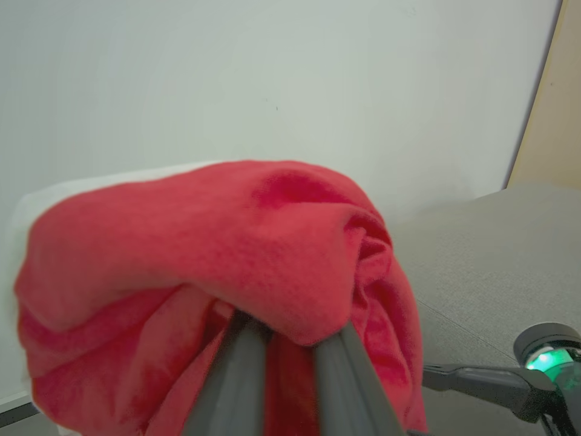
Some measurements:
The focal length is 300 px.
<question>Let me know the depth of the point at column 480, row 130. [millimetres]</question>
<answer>about 1229 millimetres</answer>
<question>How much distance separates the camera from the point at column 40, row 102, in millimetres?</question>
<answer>about 440 millimetres</answer>
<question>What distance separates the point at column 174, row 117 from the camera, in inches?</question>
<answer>about 22.2 inches</answer>
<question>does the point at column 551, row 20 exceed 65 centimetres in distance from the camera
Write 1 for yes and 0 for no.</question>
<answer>1</answer>
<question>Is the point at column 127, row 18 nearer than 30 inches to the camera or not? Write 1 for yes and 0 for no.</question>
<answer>1</answer>
